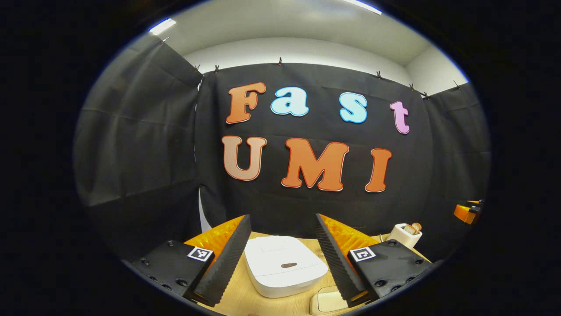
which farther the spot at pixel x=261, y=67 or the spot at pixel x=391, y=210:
the spot at pixel x=261, y=67
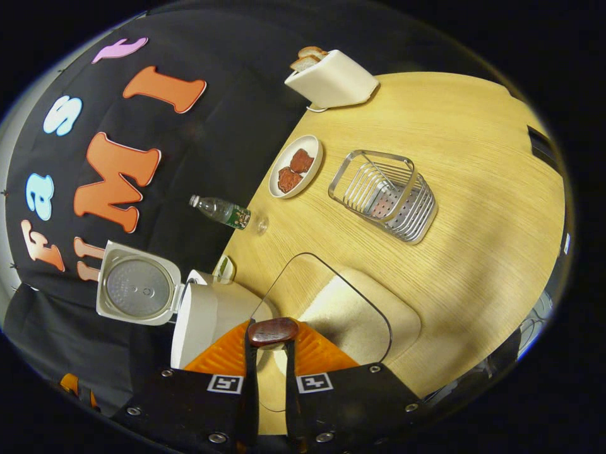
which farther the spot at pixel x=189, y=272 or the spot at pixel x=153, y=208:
the spot at pixel x=189, y=272
